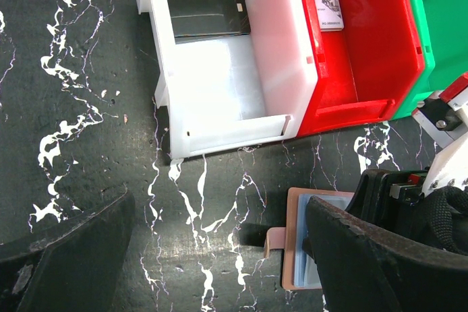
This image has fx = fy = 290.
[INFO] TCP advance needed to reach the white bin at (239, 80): 6.8 inches
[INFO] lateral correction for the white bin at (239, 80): right
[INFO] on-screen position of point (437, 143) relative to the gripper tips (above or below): above
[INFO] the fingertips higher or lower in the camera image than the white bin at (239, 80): lower
